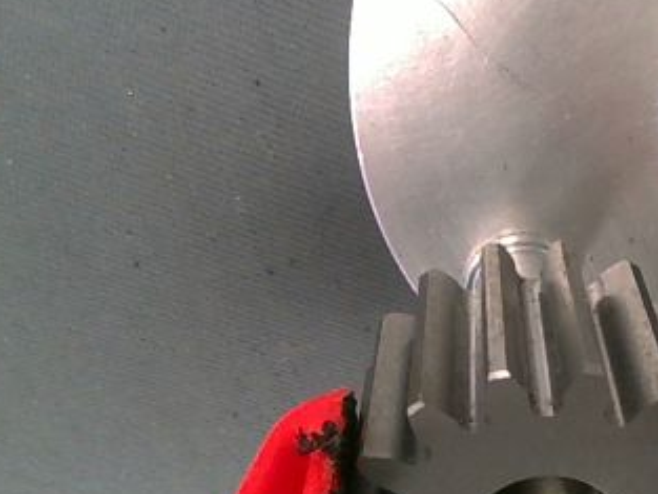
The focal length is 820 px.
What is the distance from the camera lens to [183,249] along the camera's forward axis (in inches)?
5.46

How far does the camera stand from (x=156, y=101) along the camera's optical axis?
126 mm

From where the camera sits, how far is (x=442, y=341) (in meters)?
0.09

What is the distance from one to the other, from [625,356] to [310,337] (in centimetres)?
7.3

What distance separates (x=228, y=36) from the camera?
119mm

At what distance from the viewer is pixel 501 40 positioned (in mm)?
110

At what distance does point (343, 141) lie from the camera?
125 millimetres

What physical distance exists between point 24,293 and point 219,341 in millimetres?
33

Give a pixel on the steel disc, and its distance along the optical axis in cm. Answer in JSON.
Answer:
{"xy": [505, 34], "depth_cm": 11.0}

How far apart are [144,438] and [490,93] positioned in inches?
3.72

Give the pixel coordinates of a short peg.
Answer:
[530, 251]

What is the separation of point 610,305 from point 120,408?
0.332ft

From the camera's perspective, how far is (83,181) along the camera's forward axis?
5.29 inches

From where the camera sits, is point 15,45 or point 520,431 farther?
point 15,45

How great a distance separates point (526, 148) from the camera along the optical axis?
118mm

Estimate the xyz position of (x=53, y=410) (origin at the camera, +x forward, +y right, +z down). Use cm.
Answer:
(16.0, -5.0, 3.0)

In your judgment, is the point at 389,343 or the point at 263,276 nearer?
the point at 389,343

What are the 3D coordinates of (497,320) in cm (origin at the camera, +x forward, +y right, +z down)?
(8.2, 1.7, 0.7)

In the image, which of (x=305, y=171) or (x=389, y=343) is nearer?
(x=389, y=343)
